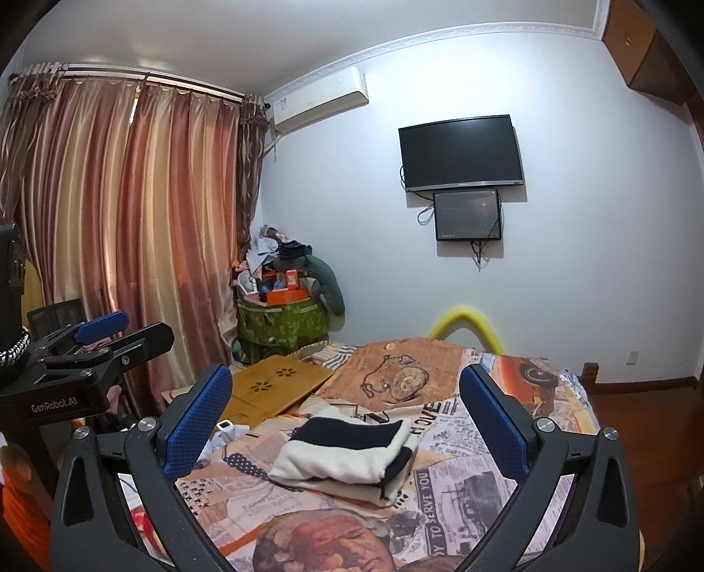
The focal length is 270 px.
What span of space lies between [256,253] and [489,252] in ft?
5.50

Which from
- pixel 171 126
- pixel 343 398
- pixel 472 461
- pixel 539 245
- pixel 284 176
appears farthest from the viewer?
pixel 284 176

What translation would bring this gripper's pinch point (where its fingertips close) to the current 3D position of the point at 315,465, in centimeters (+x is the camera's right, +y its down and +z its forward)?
(-4.8, 24.4, 24.4)

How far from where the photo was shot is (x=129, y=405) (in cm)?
122.7

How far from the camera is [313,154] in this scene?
1.95m

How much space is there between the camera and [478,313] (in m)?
1.52

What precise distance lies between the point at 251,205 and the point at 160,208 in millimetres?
859

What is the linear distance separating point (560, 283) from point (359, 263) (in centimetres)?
134.8

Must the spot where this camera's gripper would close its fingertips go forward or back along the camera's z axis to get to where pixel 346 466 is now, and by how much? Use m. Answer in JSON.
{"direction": "forward", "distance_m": 0.223}

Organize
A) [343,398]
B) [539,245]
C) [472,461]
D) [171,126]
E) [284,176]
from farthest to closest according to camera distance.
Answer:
[284,176] → [171,126] → [539,245] → [343,398] → [472,461]

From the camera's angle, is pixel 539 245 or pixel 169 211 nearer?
pixel 539 245

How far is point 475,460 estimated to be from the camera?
37.1 centimetres

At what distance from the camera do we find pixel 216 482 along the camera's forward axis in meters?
0.37

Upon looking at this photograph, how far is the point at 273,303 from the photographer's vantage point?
5.790 ft

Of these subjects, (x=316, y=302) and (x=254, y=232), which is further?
(x=254, y=232)

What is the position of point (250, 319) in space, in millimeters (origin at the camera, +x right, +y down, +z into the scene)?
(-688, 200, 1892)

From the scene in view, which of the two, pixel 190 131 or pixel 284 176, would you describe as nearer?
pixel 190 131

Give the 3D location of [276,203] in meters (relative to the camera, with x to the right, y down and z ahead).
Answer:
(-0.595, -0.765, 2.225)

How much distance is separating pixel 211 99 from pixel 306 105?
876mm

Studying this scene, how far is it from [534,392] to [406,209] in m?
1.34

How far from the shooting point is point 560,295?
1.22 meters

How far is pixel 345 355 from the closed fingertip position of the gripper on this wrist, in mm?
1137

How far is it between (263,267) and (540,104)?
7.529 ft

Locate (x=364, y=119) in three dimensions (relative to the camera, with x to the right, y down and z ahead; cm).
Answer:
(14.0, -124.4, 167.4)

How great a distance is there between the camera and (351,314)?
6.584 ft

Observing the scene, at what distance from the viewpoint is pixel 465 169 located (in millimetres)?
1347

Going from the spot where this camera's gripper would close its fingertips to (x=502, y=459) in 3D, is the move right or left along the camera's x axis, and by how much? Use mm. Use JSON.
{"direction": "right", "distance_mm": 55}
